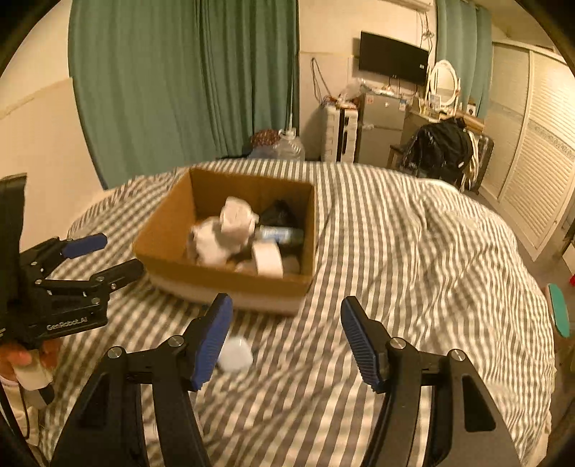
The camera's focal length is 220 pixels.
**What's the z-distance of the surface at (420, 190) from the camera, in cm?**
52.5 cm

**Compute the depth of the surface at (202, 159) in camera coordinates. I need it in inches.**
73.3 in

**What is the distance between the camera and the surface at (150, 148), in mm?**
1067 mm

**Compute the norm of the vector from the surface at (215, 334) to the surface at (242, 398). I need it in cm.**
18.9 cm

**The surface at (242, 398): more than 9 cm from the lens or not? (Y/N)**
Y

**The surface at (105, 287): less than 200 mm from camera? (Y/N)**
Y

